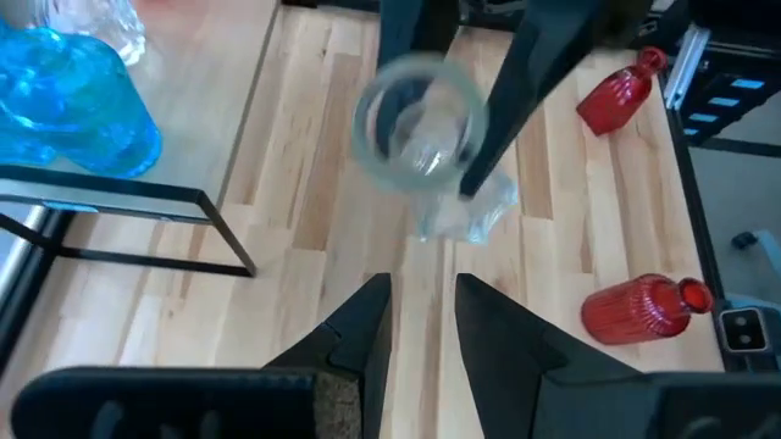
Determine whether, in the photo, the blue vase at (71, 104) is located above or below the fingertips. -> above
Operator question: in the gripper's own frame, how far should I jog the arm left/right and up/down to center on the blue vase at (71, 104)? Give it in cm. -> 19.7 centimetres left, 4.3 centimetres up
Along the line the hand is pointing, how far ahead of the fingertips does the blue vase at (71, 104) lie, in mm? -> around 140 millimetres
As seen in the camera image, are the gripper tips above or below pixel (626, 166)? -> below
